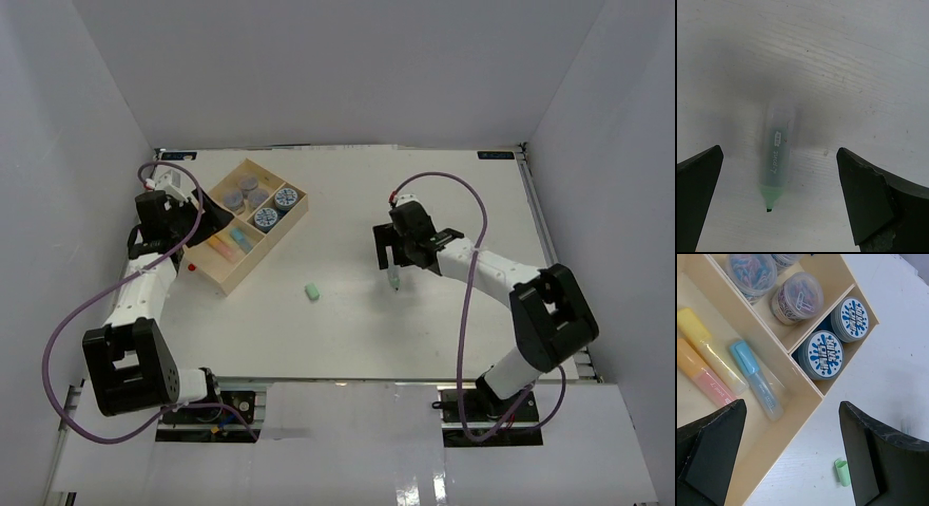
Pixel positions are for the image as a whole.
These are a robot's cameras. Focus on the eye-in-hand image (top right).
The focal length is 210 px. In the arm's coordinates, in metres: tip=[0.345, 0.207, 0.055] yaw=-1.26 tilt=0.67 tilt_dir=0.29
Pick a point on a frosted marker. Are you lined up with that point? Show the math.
Frosted marker: pixel (775, 158)
Spot straight below the gripper: (780, 142)
Error right in the picture ≈ -0.004 m
Error up in the picture ≈ -0.015 m
Picture right, in the arm's axes = (cos(yaw), sin(yaw)) = (cos(-1.26), sin(-1.26)) = (0.306, -0.952)
Picture up, in the arm's axes = (-sin(yaw), cos(yaw)) = (0.952, 0.306)
Move = error right × picture right + error up × picture up = -0.004 × (0.306, -0.952) + (-0.015) × (0.952, 0.306) = (-0.016, -0.001) m
Goal = tip + move = (0.345, 0.207) + (-0.016, -0.001) = (0.329, 0.206) m
Length of the move = √((-0.016)² + (-0.001)²) = 0.016 m
Lined up (within 0.02 m)? 0.016 < 0.02, so yes
